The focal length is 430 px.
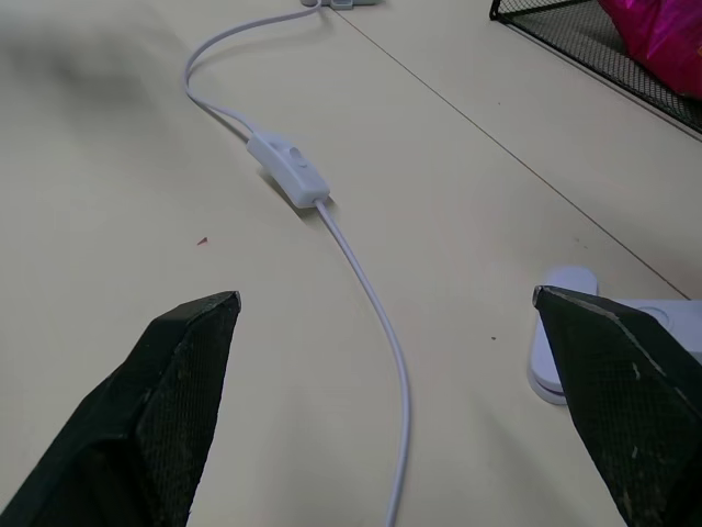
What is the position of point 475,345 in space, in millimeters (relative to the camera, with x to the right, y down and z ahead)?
(64, 40, 211)

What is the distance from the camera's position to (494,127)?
1.122ft

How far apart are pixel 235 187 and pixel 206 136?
5.6 cm

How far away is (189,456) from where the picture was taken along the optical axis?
0.071 metres

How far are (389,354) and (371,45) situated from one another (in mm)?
332

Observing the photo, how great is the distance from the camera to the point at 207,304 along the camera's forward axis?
0.089 metres

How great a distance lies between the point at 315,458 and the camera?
0.162 metres

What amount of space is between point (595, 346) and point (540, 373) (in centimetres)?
12.3

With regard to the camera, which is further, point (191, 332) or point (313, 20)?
point (313, 20)

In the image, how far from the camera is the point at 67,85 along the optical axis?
323 millimetres

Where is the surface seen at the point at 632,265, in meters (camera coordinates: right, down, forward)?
(0.174, 0.002, 0.260)

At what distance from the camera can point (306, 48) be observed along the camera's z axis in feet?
1.296

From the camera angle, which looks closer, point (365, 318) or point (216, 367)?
point (216, 367)

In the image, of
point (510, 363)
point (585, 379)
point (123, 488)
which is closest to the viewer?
point (123, 488)

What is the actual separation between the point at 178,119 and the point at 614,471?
1.041ft

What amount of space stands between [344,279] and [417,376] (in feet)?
0.208

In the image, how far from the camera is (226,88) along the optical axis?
1.102 ft

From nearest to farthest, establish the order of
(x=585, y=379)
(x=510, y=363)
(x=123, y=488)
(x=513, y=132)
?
1. (x=123, y=488)
2. (x=585, y=379)
3. (x=510, y=363)
4. (x=513, y=132)

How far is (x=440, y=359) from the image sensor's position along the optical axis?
0.204 metres

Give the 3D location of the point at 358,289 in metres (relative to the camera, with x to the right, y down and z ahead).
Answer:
(0.007, 0.014, 0.226)

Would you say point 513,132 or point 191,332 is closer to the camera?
point 191,332

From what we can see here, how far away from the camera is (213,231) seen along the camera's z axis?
0.803 ft

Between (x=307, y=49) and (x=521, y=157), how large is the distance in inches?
8.48
